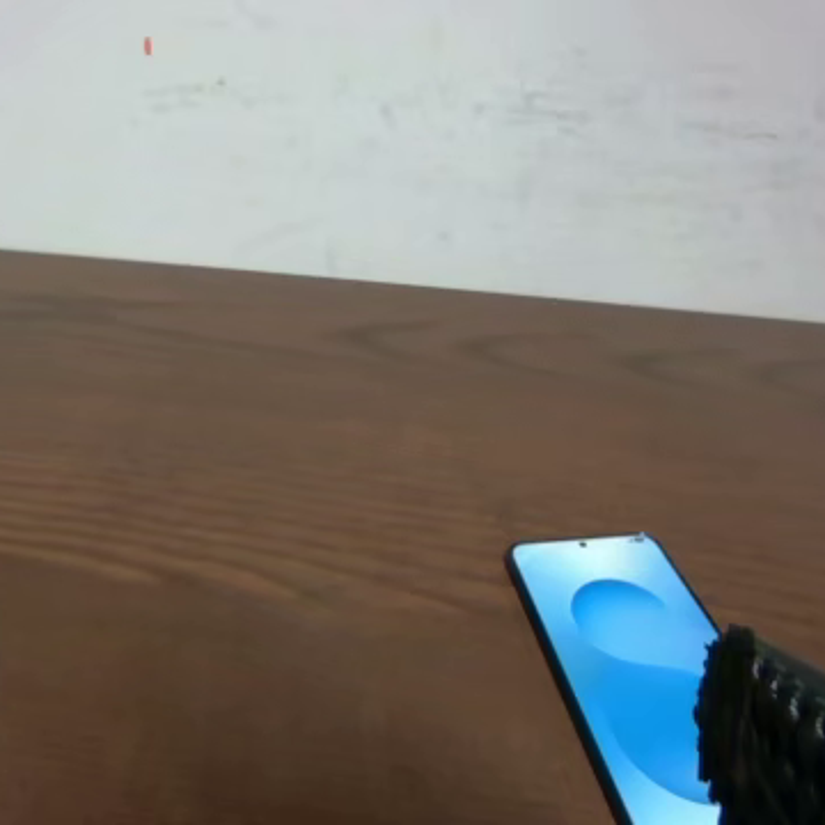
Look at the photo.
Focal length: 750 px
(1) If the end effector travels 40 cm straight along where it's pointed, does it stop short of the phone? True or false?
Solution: False
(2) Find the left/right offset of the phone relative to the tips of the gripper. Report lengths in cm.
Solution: Right by 11.6 cm
